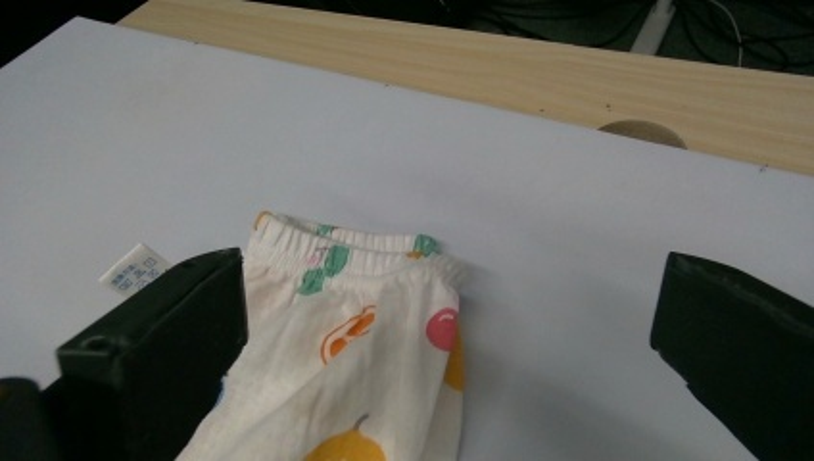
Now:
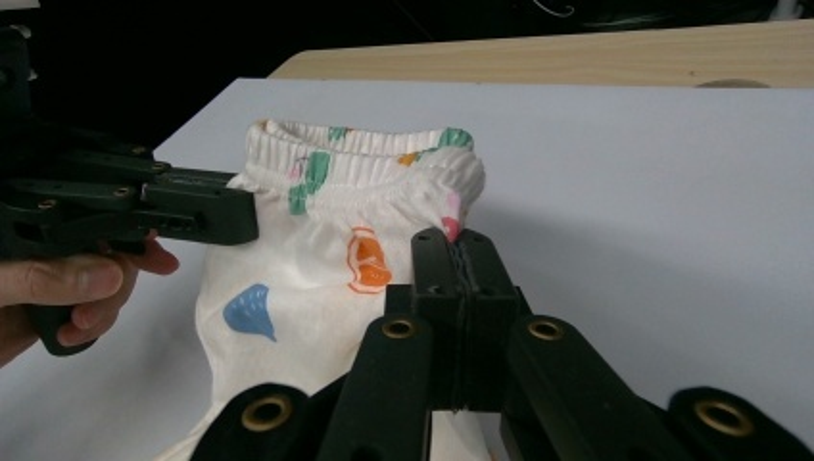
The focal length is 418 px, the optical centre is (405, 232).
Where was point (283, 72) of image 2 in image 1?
[139, 17]
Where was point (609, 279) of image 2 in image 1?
[534, 373]
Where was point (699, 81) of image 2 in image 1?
[614, 118]
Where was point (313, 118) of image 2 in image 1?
[182, 97]
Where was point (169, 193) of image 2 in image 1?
moved
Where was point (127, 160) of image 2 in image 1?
moved
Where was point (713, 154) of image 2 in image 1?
[636, 223]
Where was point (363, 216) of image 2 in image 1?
moved
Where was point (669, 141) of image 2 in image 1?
[594, 199]
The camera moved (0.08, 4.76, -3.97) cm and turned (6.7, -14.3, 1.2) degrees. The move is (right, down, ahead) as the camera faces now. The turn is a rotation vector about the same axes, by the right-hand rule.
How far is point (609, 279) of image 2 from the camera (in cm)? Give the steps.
Same point in image 1: (534, 373)
Lens distortion: small
Without the rotation = (534, 373) rotated by (-6.7, 14.3, -1.2) degrees = (676, 448)
Parallax in y = 448 − 279 = 169 px
Pixels from centre = 448 − 232 = 216 px
Depth = (focal length × move down − pixels from centre × move ahead) ÷ parallax = (418 × 4.76 − 216 × (-3.97)) ÷ 169 = (1989.68 − (-857.52)) ÷ 169 = 2847.2 ÷ 169 = 16.8 cm
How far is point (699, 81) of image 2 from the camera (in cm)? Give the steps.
Same point in image 1: (614, 118)
Lens distortion: small
Without the rotation = (614, 118) rotated by (-6.7, 14.3, -1.2) degrees = (755, 148)
Parallax in y = 148 − 81 = 67 px
Pixels from centre = 148 − 232 = -84 px
Depth = (focal length × move down − pixels from centre × move ahead) ÷ parallax = (418 × 4.76 − (-84) × (-3.97)) ÷ 67 = (1989.68 − 333.48) ÷ 67 = 1656.2 ÷ 67 = 24.7 cm
